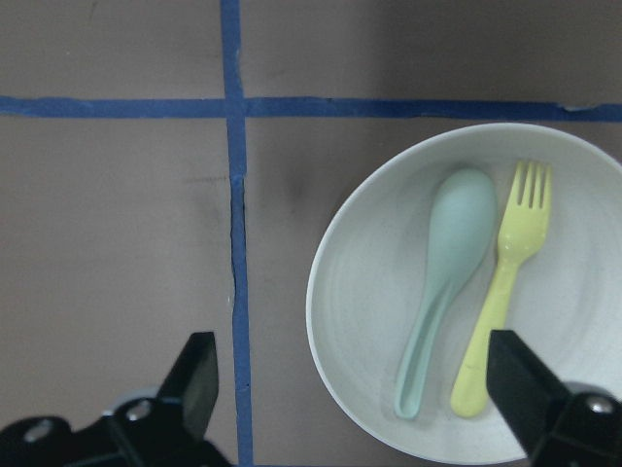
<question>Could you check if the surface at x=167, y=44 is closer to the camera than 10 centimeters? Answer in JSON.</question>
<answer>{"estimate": false}</answer>
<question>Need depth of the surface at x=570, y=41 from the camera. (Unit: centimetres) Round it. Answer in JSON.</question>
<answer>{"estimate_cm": 24}</answer>
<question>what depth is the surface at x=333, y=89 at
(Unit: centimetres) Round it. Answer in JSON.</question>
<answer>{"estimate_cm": 24}</answer>
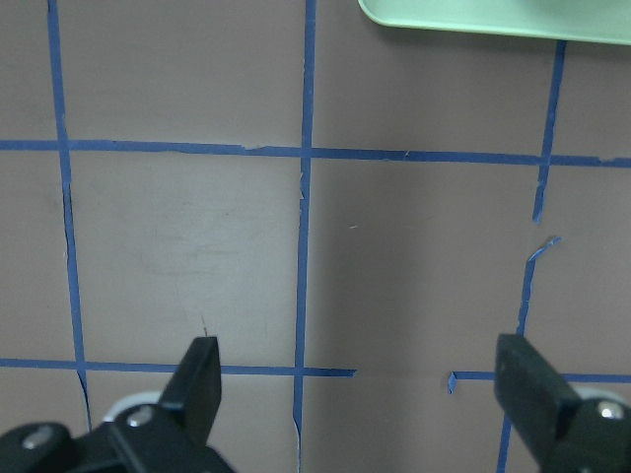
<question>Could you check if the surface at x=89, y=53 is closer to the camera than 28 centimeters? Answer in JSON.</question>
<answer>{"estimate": false}</answer>
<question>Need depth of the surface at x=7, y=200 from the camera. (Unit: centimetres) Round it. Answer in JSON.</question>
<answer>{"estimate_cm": 46}</answer>
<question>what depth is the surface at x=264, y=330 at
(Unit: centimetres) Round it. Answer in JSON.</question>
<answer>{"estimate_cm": 49}</answer>
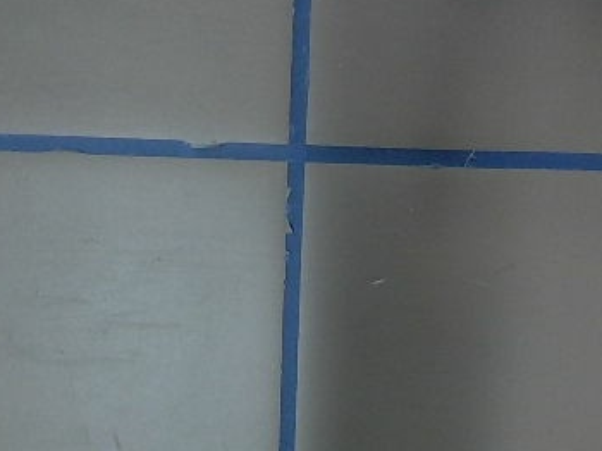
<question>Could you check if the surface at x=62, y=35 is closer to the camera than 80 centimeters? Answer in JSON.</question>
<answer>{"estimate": true}</answer>
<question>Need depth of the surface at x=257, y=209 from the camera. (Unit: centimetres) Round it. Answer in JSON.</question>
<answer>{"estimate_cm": 47}</answer>
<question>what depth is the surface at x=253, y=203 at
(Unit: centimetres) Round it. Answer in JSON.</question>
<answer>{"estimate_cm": 46}</answer>
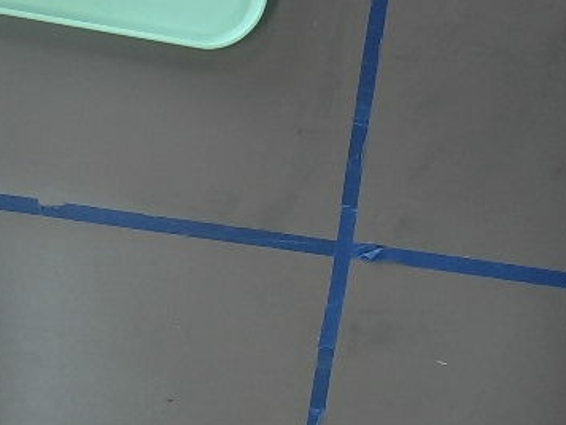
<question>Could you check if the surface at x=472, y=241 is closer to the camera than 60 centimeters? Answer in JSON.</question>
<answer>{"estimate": true}</answer>
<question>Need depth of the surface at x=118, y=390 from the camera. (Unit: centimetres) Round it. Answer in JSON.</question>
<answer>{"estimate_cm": 45}</answer>
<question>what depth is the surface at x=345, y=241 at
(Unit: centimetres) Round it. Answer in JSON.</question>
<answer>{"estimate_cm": 46}</answer>
